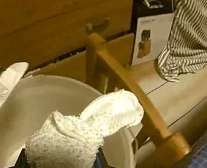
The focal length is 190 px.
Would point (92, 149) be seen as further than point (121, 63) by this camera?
No

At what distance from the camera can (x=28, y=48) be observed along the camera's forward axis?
55.3 cm

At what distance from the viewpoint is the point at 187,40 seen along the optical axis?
0.915 m

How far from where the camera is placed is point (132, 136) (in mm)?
206

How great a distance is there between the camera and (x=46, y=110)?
0.290 m

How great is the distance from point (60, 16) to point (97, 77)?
306 mm

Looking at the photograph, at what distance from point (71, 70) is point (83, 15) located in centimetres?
23.4

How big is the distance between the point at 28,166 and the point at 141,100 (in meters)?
0.186

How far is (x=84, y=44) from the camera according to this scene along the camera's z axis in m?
0.690

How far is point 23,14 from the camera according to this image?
45.9cm

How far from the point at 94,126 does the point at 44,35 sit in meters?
0.509

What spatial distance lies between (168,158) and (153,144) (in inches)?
1.28

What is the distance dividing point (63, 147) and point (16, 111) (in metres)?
0.202

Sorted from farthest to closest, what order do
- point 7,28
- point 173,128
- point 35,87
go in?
1. point 173,128
2. point 7,28
3. point 35,87

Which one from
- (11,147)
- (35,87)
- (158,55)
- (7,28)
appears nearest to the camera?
(35,87)

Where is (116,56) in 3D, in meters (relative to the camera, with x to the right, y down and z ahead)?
(0.059, -0.123, 0.820)

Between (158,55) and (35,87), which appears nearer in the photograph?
(35,87)

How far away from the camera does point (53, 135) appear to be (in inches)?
4.00

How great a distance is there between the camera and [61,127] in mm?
104

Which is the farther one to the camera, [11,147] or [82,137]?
[11,147]

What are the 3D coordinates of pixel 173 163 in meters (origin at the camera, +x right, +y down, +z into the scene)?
(0.090, 0.091, 0.202)

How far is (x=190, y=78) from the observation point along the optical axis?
3.088ft

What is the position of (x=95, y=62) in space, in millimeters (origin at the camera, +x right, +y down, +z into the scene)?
(-13, -37, 317)
